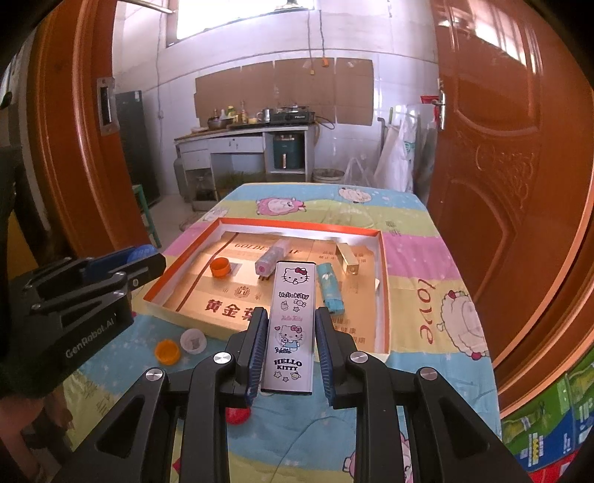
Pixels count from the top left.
[request] Can you see whether pixel [195, 115] or pixel [420, 185] is farther from the camera?
[reply] Pixel [195, 115]
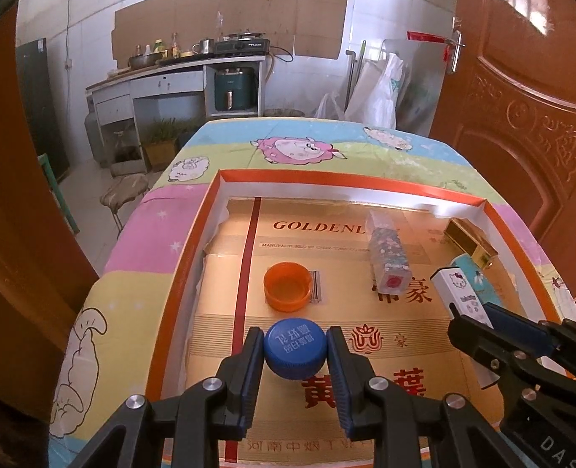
[request] Can you see whether pixel [262, 429] or pixel [419, 108] is farther from the camera?
[reply] Pixel [419, 108]
